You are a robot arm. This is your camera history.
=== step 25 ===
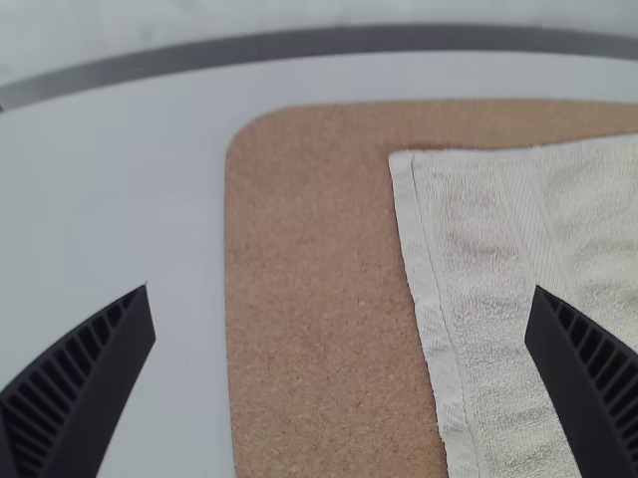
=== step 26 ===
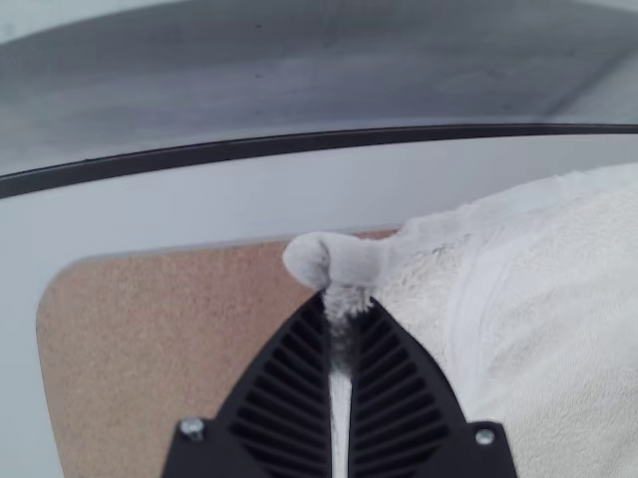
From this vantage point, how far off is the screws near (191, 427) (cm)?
Around 7.1 centimetres.
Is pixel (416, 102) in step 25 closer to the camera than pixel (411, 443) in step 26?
No.
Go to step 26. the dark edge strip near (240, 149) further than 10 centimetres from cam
Yes.
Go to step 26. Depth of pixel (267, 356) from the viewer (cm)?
Around 8.9 centimetres.
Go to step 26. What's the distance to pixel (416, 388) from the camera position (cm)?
Around 8.5 centimetres.
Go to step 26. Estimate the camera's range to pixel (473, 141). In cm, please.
Around 31.6 centimetres.
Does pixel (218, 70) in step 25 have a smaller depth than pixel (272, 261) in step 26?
No.
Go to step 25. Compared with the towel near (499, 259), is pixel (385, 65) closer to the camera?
No.
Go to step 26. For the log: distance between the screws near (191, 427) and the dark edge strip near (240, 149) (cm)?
Around 24.7 centimetres.
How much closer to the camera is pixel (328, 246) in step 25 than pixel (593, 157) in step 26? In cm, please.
5.2 centimetres.
